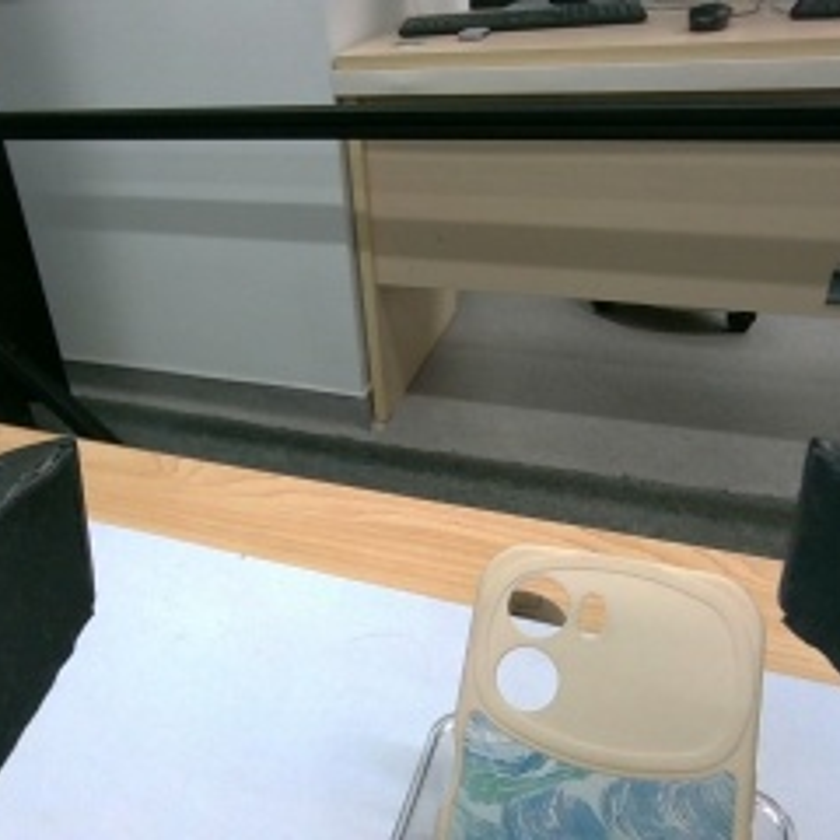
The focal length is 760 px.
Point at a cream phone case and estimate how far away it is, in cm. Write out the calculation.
Pixel: (607, 740)
Edge pixels: (461, 691), (758, 709)
Apparent span = √((758 − 461)² + (709 − 691)²) = 298 px
True span ≈ 8.0 cm
Distance = focal length × true span ÷ apparent span = 760 × 8.0 ÷ 298 = 20.4 cm
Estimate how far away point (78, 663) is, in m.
0.361
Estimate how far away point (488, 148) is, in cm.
128.5
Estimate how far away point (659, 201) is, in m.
1.228
